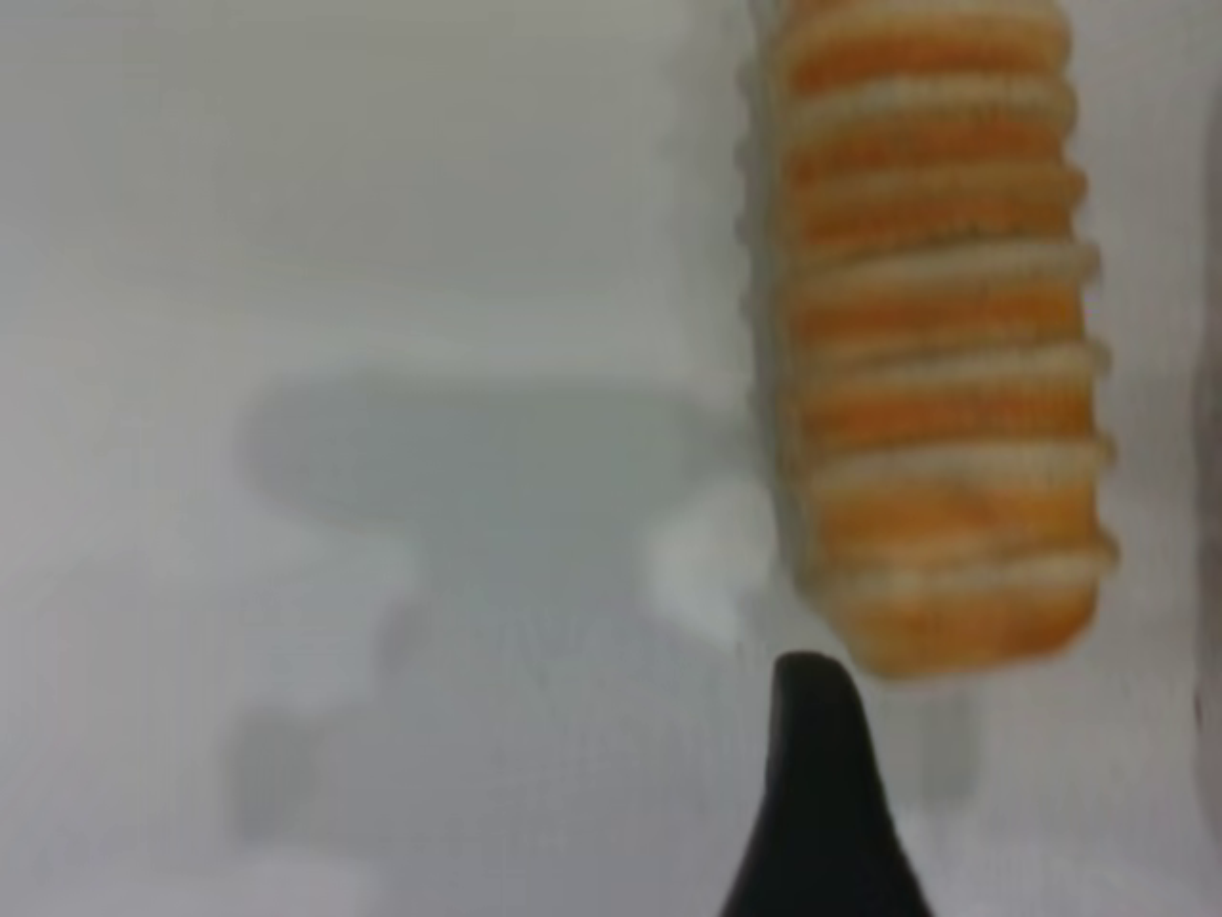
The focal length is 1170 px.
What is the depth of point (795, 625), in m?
0.251
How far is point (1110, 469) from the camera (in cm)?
26.1
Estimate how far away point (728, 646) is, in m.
0.249
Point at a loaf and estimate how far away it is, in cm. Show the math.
Position in the image: (938, 325)
Edge pixels: (757, 343), (1084, 326)
Size in the image = √((1084 - 757)² + (343 - 326)²) = 327 px
Actual size ≈ 6.5 cm
Depth = focal length · actual size / size in the image = 1170 · 6.5 / 327 = 23.3 cm
